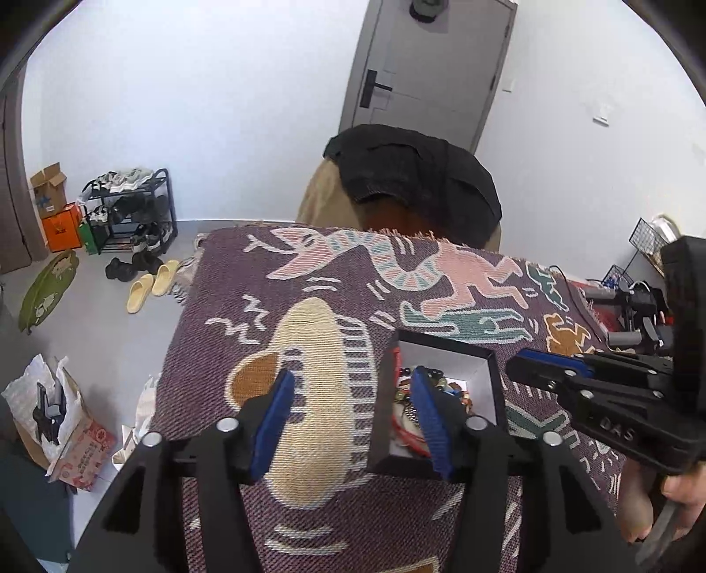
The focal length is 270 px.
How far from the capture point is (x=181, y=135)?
1.108m

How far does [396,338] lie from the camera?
22.4 cm

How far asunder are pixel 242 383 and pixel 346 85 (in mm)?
1526

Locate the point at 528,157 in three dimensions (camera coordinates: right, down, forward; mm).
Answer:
(901, -747, 1033)

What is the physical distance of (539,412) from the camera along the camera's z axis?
257mm

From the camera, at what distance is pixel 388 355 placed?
0.744 feet

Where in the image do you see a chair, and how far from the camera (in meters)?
[321,197], 0.547 meters

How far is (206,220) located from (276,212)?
0.487m

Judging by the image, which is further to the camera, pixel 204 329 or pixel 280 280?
pixel 280 280

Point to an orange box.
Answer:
(61, 227)

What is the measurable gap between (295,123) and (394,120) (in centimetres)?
56.2

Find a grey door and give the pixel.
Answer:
[433, 66]

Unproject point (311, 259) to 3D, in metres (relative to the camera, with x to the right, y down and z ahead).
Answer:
(-0.059, -0.059, 0.371)

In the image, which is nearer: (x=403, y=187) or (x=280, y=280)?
(x=280, y=280)

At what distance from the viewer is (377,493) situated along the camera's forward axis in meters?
0.179

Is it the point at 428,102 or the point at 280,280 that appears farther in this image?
the point at 428,102

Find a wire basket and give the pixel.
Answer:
(649, 240)

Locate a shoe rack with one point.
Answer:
(132,211)

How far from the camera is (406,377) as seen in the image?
0.856ft

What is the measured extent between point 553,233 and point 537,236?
10.5cm

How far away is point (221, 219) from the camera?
1.579 metres

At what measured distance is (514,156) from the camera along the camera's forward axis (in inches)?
44.45
